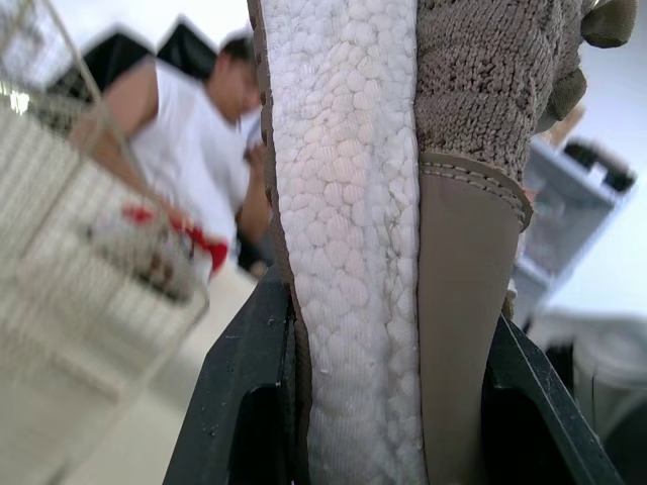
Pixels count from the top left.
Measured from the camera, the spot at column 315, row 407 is 6 cm away.
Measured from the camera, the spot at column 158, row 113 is 92 cm away.
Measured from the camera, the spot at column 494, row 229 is 6 cm away.
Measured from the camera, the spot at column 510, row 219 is 6 cm away.
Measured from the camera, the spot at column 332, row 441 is 6 cm away.
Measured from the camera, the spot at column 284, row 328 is 6 cm away.
